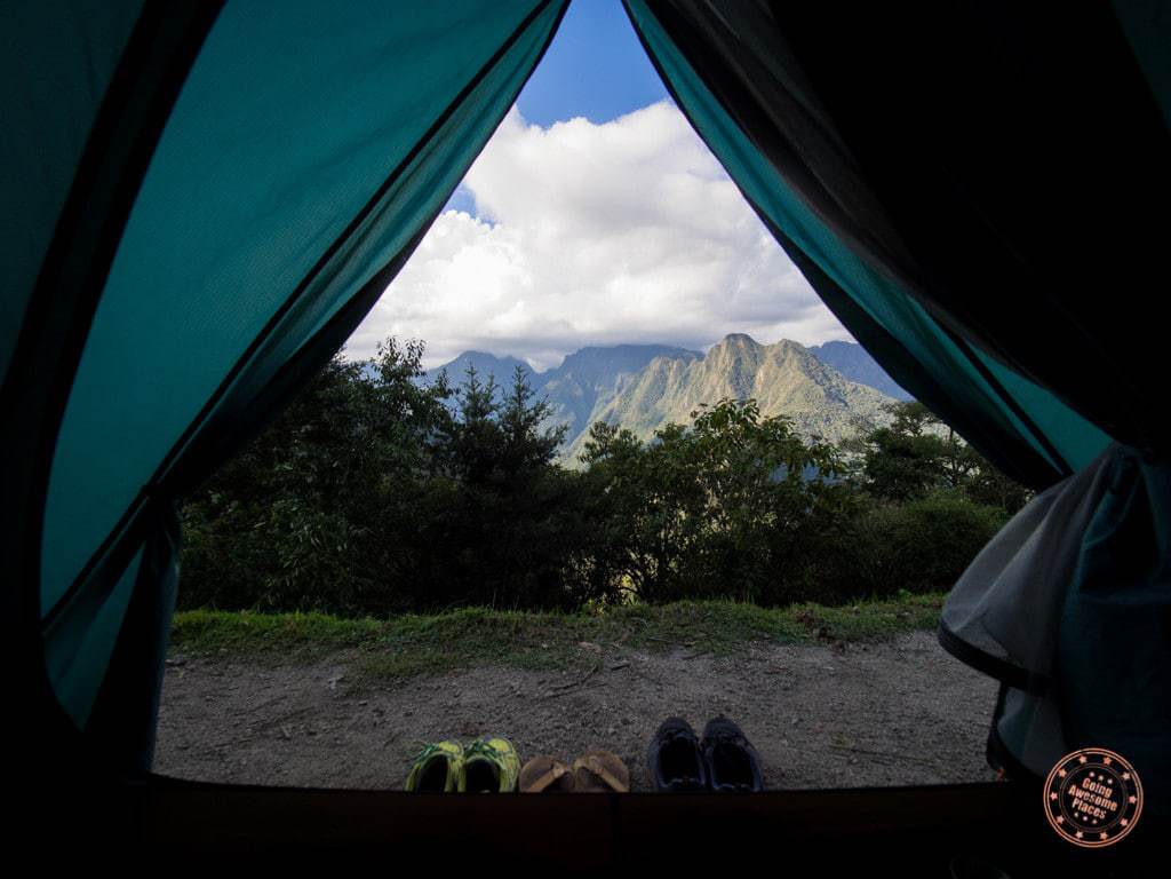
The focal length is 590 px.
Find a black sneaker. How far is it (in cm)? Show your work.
Pixel: (730, 759)
Endpoints: (710, 720), (747, 792)
Size in the image = sqrt((747 - 710)^2 + (792 - 720)^2) = 81 px
Real size ≈ 15.0 cm
Distance from the camera = focal length * real size / size in the image = 590 * 15.0 / 81 = 109.3 cm
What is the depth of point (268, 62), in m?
0.832
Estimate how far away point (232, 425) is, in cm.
99.5
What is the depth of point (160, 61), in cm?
73.4
